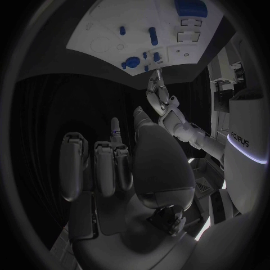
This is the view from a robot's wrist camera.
Depth check: which is nearer the camera, the surface at (188, 112) or the surface at (143, 69)?
Answer:
surface at (143, 69)
Give me the depth of the surface at (193, 102). In centimeters, please.
Answer:
105.2
depth from camera for the surface at (103, 71)
In centimeters, please.
Answer:
30.5
I'm wondering how far the surface at (103, 71) is from the surface at (196, 104). In centimeters, please.
Answer:
150.3
What's the depth to the surface at (196, 104)? In centimeters, please.
Answer:
104.3
Depth comparison between the surface at (193, 95) and the surface at (134, 78): which is farther?
Answer:
surface at (193, 95)
Could you tell me how far apart the surface at (143, 69) and the surface at (193, 102) really are? In centimeters, please.
Answer:
125.4
